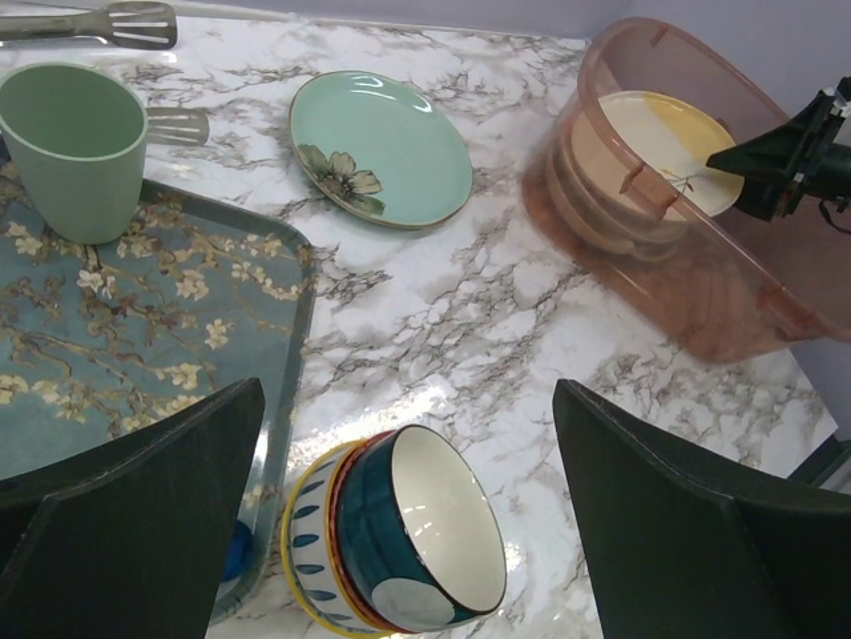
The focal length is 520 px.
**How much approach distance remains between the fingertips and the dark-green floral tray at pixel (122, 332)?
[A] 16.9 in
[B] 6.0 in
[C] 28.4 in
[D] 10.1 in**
[B]

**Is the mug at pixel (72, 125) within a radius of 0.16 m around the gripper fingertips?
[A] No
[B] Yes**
[A]

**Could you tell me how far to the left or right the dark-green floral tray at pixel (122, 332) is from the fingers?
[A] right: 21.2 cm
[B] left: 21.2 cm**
[B]

